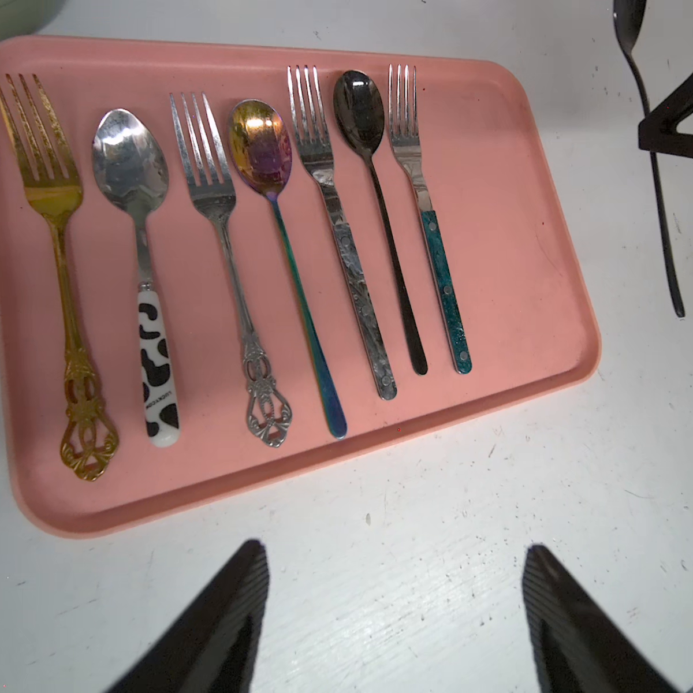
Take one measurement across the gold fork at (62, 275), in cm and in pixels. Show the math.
Real size ~ 20.6 cm
Edge pixels: (27, 83), (99, 475)
Size in pixels = sqrt((99 - 27)**2 + (475 - 83)**2) = 399 px
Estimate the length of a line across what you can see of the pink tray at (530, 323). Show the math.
Real size ~ 27.6 cm
Edge pixels: (268, 48), (311, 468)
Size in pixels = sqrt((311 - 268)**2 + (468 - 48)**2) = 422 px
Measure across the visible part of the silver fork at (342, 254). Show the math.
Real size ~ 23.2 cm
Edge pixels: (295, 65), (378, 393)
Size in pixels = sqrt((378 - 295)**2 + (393 - 65)**2) = 338 px
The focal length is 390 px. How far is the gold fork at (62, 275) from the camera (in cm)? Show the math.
Depth = focal length * real size / size in pixels = 390 * 20.6 / 399 = 20.1 cm
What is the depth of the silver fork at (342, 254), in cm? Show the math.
Depth = focal length * real size / size in pixels = 390 * 23.2 / 338 = 26.8 cm
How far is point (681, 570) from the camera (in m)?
0.314
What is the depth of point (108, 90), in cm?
24.4
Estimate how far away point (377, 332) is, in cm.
26.6
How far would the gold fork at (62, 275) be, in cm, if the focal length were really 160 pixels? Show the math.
Depth = focal length * real size / size in pixels = 160 * 20.6 / 399 = 8.3 cm
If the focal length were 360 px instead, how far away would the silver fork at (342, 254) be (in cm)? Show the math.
Depth = focal length * real size / size in pixels = 360 * 23.2 / 338 = 24.7 cm
